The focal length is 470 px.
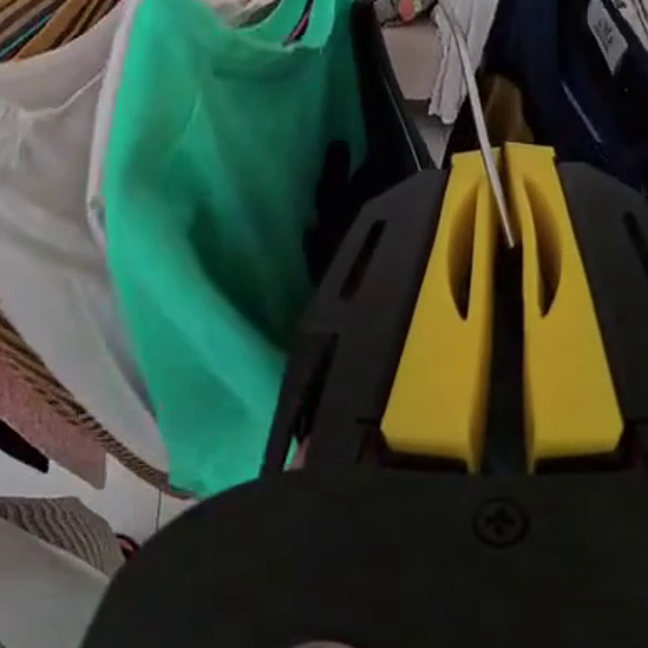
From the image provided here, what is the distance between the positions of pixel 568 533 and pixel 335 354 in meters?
0.043

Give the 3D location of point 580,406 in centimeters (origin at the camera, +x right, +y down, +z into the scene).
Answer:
(3.5, 1.4, 6.2)

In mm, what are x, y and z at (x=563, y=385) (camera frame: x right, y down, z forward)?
(34, 11, 64)

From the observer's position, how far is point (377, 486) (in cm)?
5.9

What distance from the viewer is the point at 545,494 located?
0.171ft

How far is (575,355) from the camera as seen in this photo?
66 millimetres

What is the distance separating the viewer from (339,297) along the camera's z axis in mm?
85

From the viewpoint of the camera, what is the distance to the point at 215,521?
2.44 inches

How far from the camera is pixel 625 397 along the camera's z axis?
2.34 inches

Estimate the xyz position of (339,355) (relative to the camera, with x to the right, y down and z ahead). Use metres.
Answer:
(0.002, 0.005, 0.078)

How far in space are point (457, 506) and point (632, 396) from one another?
0.030 meters

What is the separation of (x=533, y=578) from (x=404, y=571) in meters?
0.014

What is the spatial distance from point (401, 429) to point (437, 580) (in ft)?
0.076

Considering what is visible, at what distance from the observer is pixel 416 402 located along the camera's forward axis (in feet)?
0.232

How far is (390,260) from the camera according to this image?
8.6 centimetres

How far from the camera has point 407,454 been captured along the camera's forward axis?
0.228 ft
